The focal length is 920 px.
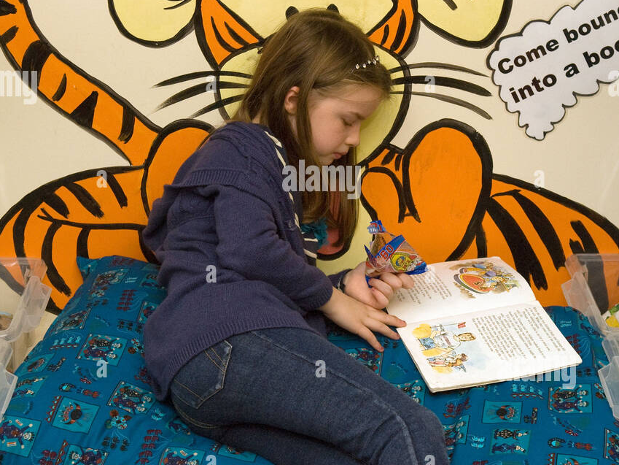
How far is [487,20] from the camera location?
5.63 ft

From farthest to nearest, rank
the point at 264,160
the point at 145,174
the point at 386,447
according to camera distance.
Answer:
the point at 145,174
the point at 264,160
the point at 386,447

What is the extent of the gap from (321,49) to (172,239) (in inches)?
16.5

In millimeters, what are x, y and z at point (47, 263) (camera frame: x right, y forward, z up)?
(-540, 1894, -64)

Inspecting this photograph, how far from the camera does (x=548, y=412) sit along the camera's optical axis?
147cm

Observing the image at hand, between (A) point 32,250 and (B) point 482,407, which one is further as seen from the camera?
(A) point 32,250

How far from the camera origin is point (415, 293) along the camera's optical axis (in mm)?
1739

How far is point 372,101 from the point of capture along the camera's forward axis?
5.36ft

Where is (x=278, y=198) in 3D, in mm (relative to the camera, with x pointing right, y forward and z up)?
(-53, 1555, 58)

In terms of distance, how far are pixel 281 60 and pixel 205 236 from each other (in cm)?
34

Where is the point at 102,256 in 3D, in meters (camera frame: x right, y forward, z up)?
(-0.42, 1.88, -0.05)

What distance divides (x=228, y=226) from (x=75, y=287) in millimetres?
582

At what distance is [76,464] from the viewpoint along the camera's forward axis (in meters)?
1.39

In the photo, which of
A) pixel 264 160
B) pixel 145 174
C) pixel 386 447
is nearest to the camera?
pixel 386 447

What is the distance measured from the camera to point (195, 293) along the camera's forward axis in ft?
4.79

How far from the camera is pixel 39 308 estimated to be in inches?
71.0

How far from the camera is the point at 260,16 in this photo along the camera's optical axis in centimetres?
171

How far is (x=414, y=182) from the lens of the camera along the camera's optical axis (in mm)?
1816

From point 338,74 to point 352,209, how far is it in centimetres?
32

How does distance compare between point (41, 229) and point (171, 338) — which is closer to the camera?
point (171, 338)

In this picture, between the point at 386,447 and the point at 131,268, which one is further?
the point at 131,268

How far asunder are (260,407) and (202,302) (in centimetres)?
20

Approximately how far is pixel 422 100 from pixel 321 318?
473mm
